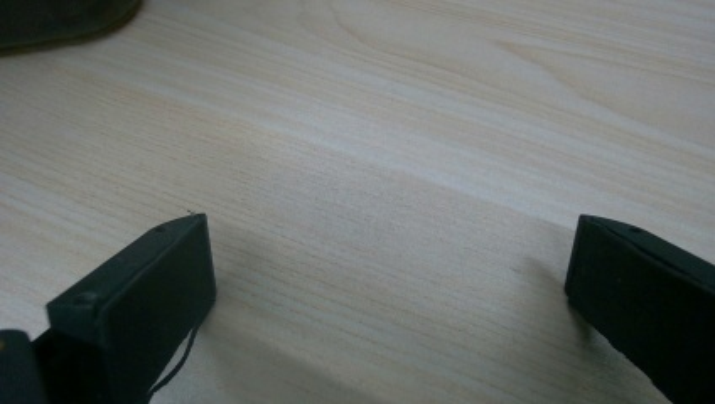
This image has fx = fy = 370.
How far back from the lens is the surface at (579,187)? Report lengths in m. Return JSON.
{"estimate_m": 0.115}
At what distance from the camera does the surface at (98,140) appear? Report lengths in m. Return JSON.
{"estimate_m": 0.124}
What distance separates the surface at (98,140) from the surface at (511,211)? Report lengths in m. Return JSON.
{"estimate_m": 0.137}
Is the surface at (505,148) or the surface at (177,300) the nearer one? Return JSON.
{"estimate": "surface at (177,300)"}
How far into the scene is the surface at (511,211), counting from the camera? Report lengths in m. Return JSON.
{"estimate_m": 0.111}
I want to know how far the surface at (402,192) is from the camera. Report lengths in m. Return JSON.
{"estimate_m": 0.114}
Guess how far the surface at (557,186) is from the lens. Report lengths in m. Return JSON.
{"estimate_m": 0.115}
